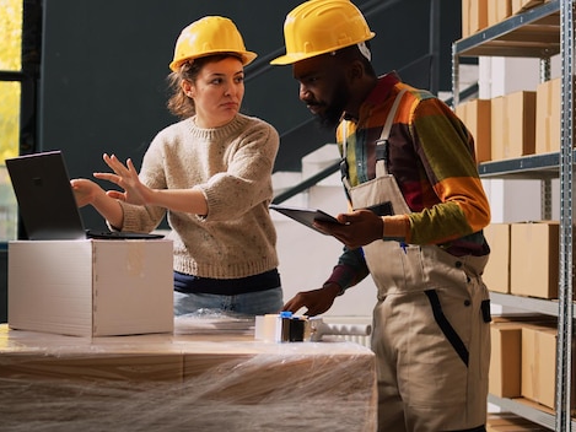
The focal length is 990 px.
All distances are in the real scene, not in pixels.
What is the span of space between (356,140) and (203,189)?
40cm

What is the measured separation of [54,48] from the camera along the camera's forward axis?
536 centimetres

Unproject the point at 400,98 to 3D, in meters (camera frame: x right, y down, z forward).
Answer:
(0.25, -0.26, 2.23)

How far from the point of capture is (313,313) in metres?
2.35

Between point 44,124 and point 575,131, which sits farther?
point 44,124

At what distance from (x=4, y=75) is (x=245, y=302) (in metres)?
3.19

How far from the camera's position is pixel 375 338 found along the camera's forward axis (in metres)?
2.34

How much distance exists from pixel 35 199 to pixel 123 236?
7.9 inches

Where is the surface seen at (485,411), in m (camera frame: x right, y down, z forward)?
(0.45, 0.45, 2.24)

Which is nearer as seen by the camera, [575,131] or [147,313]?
[147,313]

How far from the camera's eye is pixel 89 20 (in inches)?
213

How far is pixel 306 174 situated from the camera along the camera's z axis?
5781mm

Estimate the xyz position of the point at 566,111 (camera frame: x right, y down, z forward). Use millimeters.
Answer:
(969, -365, 3417)

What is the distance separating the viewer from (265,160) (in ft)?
8.56

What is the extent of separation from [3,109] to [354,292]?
86.1 inches

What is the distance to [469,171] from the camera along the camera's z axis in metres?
2.12

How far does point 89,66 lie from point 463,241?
3625 millimetres

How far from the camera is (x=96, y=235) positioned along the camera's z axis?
2.13m

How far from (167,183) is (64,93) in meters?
2.74

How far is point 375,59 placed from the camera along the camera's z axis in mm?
5738

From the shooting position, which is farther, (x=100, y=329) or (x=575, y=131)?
(x=575, y=131)

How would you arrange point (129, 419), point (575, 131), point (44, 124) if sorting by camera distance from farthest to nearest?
point (44, 124) > point (575, 131) > point (129, 419)

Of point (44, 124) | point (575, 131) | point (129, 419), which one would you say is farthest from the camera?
point (44, 124)
